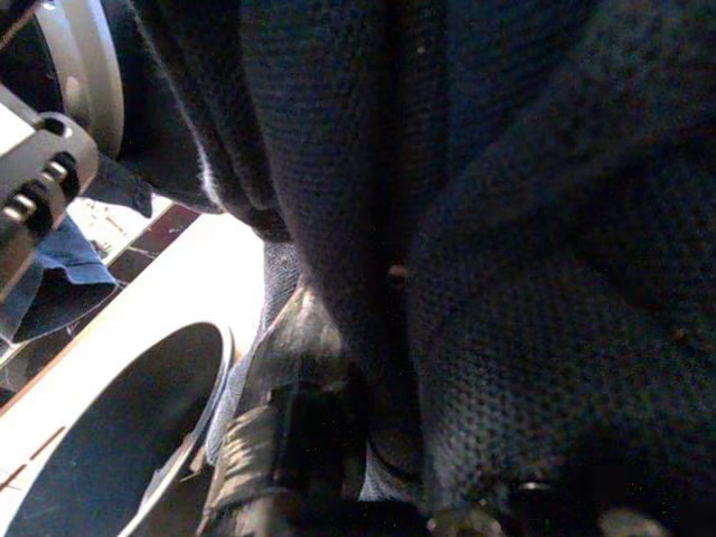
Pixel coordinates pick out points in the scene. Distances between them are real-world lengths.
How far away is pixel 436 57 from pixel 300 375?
0.138 ft

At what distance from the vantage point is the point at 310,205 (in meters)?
0.055

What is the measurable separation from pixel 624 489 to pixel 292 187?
0.056 m

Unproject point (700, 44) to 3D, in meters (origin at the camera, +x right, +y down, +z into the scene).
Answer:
(0.038, -0.024, 0.050)

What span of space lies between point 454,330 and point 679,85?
3.9 centimetres

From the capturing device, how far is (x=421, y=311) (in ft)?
0.181

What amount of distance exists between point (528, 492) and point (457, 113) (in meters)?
0.047

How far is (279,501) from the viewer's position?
0.062 m

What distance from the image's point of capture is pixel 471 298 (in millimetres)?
53

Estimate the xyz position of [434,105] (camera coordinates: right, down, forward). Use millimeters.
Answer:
(9, -18, 53)

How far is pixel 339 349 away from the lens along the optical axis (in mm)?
61

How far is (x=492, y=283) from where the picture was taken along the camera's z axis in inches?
2.06

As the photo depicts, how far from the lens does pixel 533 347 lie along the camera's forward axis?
2.01 inches

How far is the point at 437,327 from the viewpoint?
0.054m

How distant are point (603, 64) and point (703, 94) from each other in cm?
1.2

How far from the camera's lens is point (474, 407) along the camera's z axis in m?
0.053

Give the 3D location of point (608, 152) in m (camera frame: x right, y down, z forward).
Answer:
(0.030, -0.013, 0.054)
